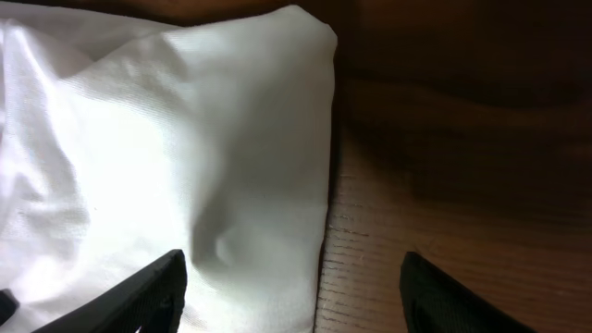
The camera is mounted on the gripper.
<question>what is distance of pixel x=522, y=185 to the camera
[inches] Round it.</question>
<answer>4</answer>
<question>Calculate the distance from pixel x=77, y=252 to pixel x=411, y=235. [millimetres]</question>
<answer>158</answer>
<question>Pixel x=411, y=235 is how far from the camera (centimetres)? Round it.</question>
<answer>12</answer>
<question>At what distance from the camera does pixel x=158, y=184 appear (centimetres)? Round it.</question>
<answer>13</answer>
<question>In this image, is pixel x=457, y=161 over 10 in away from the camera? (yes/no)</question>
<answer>No</answer>
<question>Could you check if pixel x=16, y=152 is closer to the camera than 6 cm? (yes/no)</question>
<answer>No</answer>
